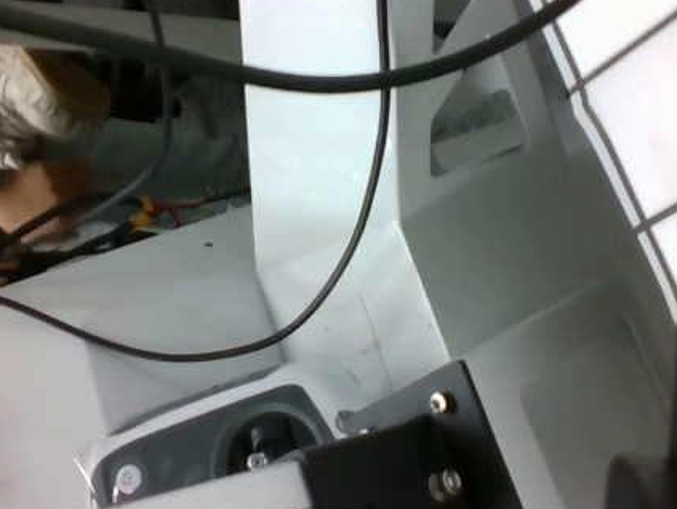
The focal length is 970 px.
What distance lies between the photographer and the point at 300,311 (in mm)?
460

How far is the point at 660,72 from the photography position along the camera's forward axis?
31.3cm

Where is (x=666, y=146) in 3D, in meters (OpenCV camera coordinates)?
(0.105, -0.035, 0.314)

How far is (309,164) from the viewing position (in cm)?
43.2

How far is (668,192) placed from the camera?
315mm

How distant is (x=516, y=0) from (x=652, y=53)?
0.229 ft

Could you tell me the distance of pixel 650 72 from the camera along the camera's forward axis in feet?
1.036

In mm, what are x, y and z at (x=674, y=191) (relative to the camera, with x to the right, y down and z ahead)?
(107, -20, 313)

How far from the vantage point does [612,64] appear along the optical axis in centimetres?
32.7

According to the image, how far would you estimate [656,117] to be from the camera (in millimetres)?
315

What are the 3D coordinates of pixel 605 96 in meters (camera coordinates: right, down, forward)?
(0.090, -0.053, 0.329)

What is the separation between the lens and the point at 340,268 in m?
0.426

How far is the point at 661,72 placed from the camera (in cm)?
31.3
